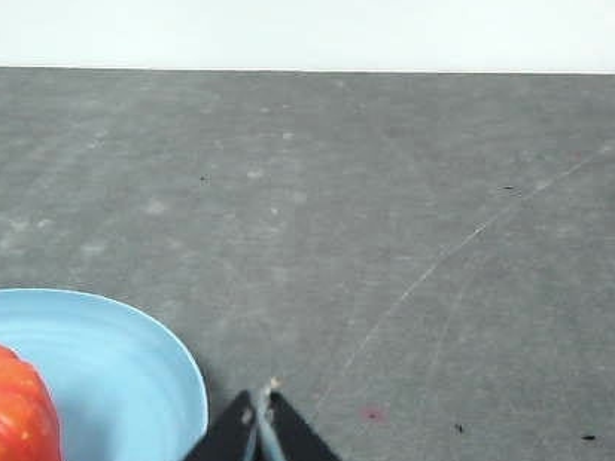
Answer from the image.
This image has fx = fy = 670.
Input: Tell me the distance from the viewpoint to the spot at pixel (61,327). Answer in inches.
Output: Looks like 12.8 in.
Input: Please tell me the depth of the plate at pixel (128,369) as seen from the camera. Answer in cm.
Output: 30.8 cm or so.
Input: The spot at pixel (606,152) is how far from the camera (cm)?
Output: It's roughly 54.9 cm from the lens.
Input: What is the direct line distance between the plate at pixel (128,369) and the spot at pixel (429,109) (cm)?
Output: It comes to 42.5 cm.
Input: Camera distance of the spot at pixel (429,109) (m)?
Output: 0.641 m or so.
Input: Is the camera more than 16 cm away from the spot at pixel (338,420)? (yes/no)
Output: Yes.
